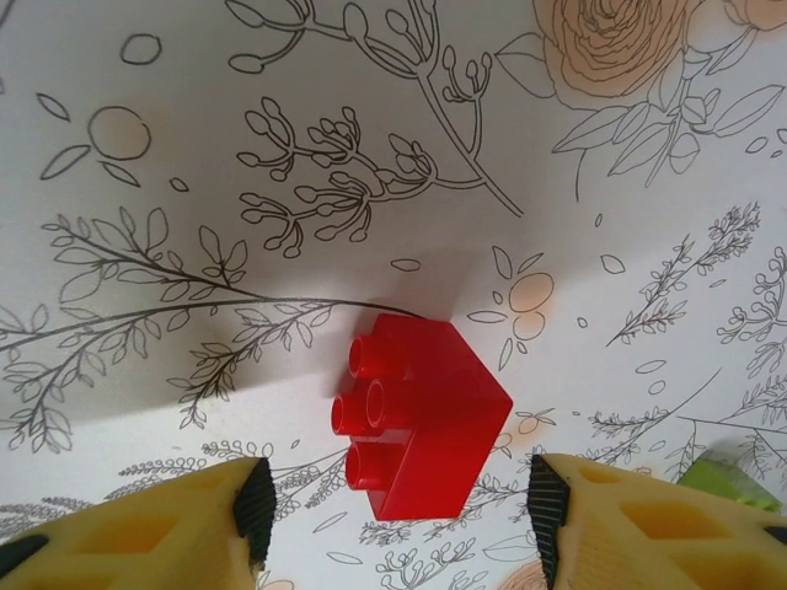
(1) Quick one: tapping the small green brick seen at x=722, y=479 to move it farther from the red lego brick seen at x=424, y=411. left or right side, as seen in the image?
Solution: left
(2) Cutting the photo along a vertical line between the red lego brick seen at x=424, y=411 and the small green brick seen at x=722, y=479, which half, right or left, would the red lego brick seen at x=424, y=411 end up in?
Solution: left
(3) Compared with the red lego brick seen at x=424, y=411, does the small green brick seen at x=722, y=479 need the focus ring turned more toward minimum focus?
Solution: no
